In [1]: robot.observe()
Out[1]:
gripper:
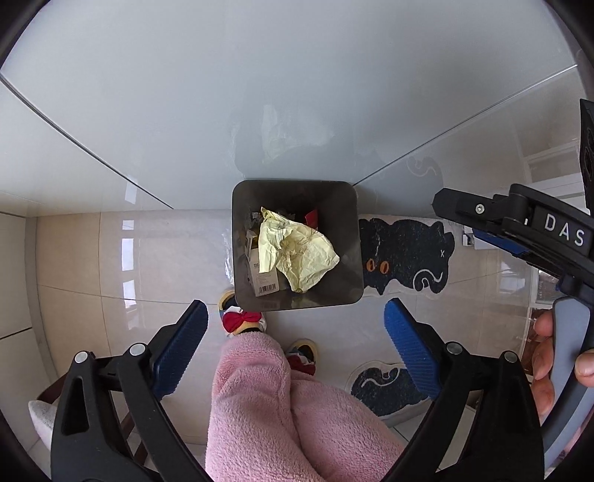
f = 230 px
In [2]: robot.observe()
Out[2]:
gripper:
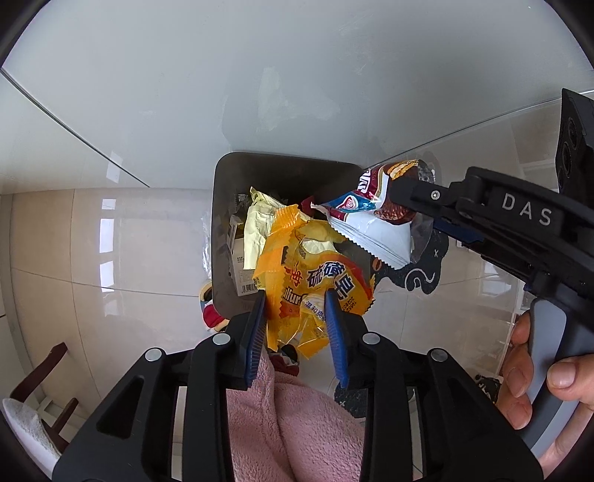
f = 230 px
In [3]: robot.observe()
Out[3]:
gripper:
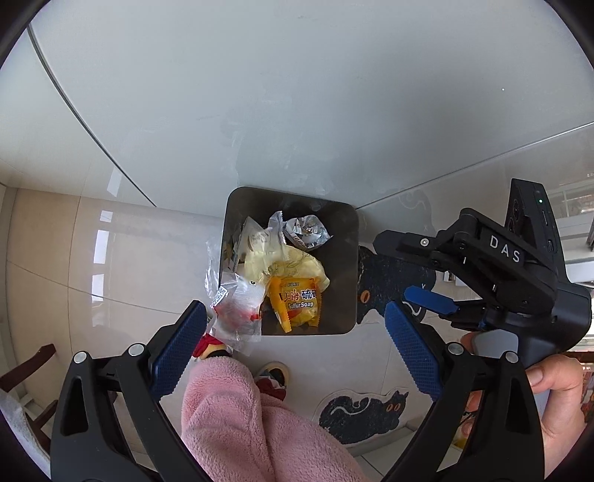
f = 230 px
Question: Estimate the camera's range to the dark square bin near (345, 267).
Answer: Depth: 355 millimeters.

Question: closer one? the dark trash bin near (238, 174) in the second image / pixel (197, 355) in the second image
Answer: Pixel (197, 355) in the second image.

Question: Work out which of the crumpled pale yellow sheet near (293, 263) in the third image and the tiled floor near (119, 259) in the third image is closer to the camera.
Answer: It's the crumpled pale yellow sheet.

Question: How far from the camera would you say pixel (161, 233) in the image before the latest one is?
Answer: 527 millimeters.

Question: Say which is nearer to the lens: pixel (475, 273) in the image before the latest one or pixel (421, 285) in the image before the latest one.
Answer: Going with pixel (421, 285) in the image before the latest one.

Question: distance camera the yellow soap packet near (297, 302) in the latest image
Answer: 309 millimeters, roughly.

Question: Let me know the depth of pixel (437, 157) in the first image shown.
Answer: 231 millimeters from the camera.

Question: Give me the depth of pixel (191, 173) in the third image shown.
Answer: Around 277 millimeters.

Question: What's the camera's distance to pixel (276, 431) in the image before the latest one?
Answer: The camera is 308 millimeters from pixel (276, 431) in the image before the latest one.

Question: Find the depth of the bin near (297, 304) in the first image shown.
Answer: 344 millimeters from the camera.

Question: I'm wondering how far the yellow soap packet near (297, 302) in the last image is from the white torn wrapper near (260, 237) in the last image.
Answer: Somewhere around 103 millimeters.

